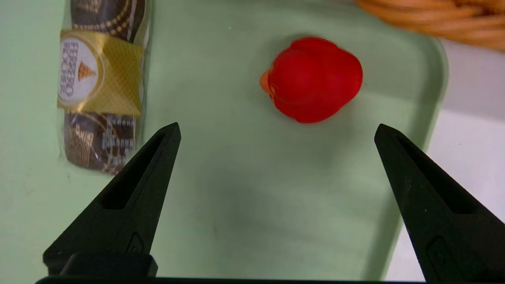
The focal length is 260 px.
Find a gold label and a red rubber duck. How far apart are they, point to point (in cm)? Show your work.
Gold label: pixel (100, 87), depth ≈ 13.7 cm
Red rubber duck: pixel (314, 78), depth ≈ 12.4 cm
Difference in the image plane ≈ 11.2 cm
Depth difference = 13.7 - 12.4 = 1.3 cm
Straight-line distance = sqrt(difference in the image plane^2 + depth difference^2) = sqrt(11.2^2 + 1.3^2) = 11.3 cm
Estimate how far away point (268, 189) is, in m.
0.17
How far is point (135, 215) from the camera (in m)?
0.07
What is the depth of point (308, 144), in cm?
16.1
